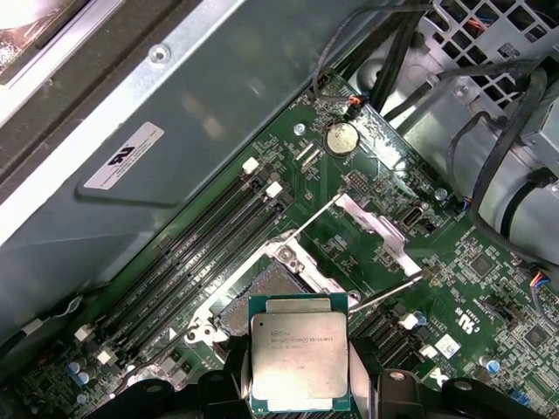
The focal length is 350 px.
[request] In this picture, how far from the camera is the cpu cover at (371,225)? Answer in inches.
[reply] approx. 8.8 in
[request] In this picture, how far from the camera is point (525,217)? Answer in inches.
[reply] approx. 9.2 in
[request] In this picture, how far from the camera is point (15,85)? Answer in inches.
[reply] approx. 9.8 in
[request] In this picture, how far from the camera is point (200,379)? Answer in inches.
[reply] approx. 4.2 in
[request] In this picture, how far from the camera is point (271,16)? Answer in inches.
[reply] approx. 4.6 in
